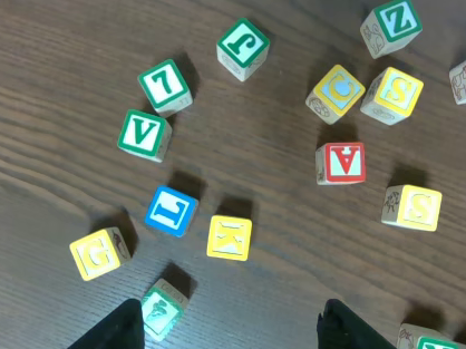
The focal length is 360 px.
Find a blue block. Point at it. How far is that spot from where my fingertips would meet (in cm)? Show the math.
Where the fingertips would meet: at (225, 320), depth ≈ 9.5 cm
Blue block: at (173, 207), depth ≈ 26.5 cm
Ahead = object depth - fingertip depth = 26.5 - 9.5 = 17.0 cm
Right of the fingertips ≈ -4.0 cm
Down from the fingertips ≈ -2.2 cm
Distance = √(ahead² + right² + down²) = √(17.0² + (-4.0)² + (-2.2)²) = 17.6 cm
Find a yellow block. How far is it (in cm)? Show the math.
Position in the image: (230, 229)
Opposite edges: (208, 235), (249, 240)
Size in the image = √((249 - 208)² + (240 - 235)²) = 41 px
True size ≈ 3.0 cm
Distance from the camera = focal length × true size / size in the image = 360 × 3.0 / 41 = 26.3 cm
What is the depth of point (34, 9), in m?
0.303
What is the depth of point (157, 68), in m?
0.271
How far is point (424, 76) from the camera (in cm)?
30.1
